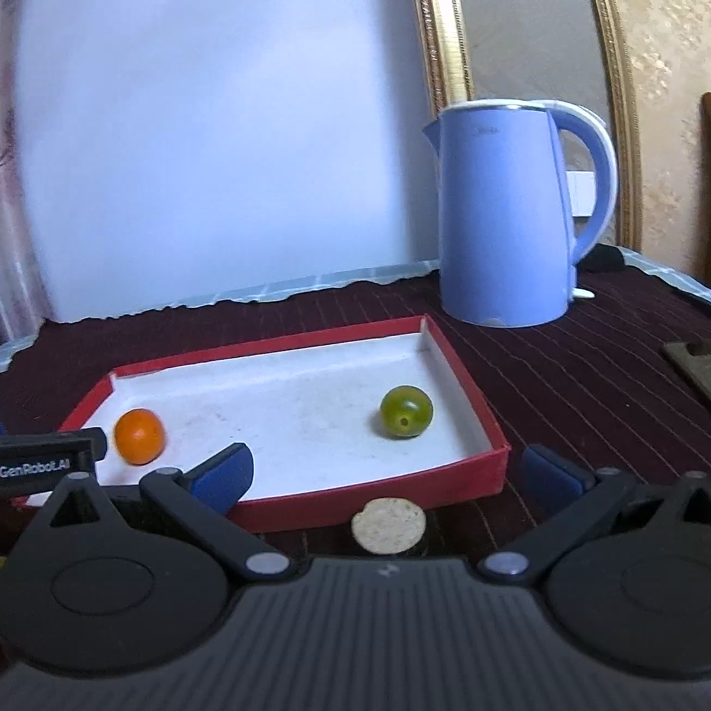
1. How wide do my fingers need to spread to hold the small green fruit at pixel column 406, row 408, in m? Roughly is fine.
around 0.03 metres
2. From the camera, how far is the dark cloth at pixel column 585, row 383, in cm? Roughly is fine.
around 29 centimetres
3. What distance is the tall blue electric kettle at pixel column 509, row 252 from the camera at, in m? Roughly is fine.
around 0.38 metres
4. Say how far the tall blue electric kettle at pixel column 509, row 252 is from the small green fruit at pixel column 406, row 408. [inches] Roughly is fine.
around 8 inches
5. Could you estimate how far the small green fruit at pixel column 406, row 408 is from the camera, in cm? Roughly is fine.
around 25 centimetres
